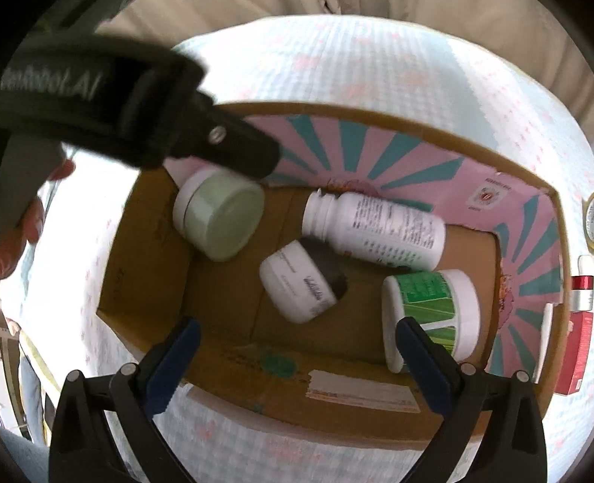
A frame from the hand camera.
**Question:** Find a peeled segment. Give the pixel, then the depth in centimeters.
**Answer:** No peeled segment in view, so I can't say.

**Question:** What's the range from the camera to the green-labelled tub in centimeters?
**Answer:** From where the picture was taken, the green-labelled tub is about 10.8 centimeters away.

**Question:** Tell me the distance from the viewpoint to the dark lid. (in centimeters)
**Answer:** The dark lid sits 15.1 centimeters from the camera.

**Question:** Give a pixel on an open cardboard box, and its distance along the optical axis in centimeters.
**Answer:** [153, 237], 15.6 centimeters

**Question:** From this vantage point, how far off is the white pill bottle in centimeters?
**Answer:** Along the camera's viewing axis, the white pill bottle is 14.8 centimeters out.

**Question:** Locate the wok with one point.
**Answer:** There isn't a wok in this view.

